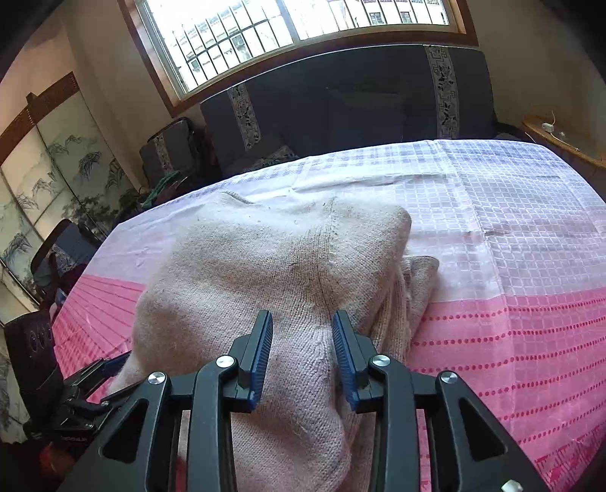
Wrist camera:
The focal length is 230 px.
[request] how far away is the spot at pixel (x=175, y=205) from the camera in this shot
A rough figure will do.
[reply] About 48 cm.
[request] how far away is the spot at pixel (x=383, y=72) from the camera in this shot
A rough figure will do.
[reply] About 71 cm.
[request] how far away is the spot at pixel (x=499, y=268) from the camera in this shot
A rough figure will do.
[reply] About 15 cm.
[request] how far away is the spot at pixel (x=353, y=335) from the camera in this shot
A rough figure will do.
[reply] About 9 cm.
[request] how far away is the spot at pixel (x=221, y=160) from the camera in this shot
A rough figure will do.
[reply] About 125 cm.
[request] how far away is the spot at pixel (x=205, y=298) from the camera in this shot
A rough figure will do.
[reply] About 15 cm.
